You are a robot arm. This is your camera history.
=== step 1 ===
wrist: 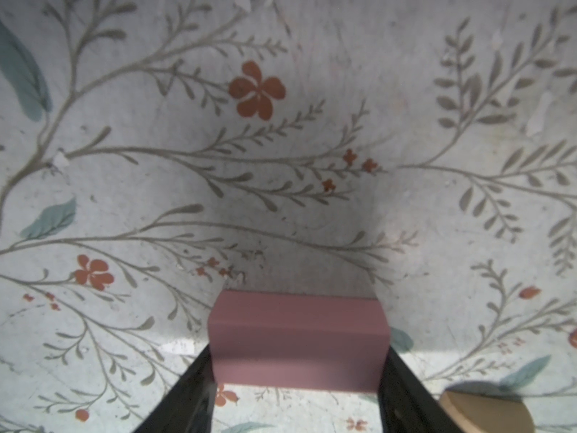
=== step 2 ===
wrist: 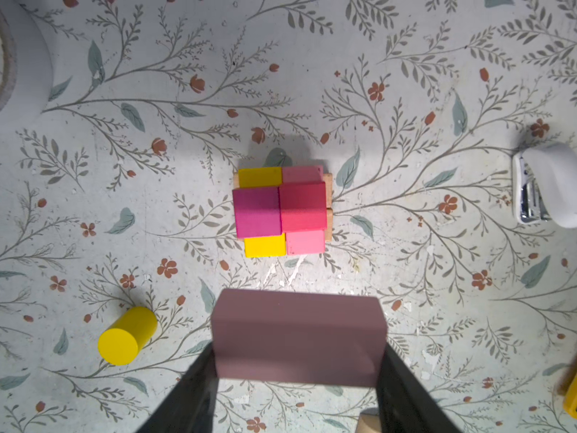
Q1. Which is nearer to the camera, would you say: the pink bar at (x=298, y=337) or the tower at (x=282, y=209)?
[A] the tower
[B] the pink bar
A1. B

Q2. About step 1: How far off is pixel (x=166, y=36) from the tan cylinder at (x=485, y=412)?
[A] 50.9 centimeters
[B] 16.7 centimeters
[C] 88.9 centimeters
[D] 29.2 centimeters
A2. B

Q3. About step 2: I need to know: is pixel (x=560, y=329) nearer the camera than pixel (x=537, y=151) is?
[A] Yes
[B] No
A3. B

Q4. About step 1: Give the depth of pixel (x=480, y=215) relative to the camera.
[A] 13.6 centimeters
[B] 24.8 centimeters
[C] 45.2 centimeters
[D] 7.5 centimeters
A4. D

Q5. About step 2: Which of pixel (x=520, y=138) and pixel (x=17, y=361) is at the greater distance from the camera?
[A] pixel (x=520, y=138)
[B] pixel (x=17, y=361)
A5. B

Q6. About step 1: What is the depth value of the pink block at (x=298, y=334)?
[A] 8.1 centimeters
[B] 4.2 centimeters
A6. A

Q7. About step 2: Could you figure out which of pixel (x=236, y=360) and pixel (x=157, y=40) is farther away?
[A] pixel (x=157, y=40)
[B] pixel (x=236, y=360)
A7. A

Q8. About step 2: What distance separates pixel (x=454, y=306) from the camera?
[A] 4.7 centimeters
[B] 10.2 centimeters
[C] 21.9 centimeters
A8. C

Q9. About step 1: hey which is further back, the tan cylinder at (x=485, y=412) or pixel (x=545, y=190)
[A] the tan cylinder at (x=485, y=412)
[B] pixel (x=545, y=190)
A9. A

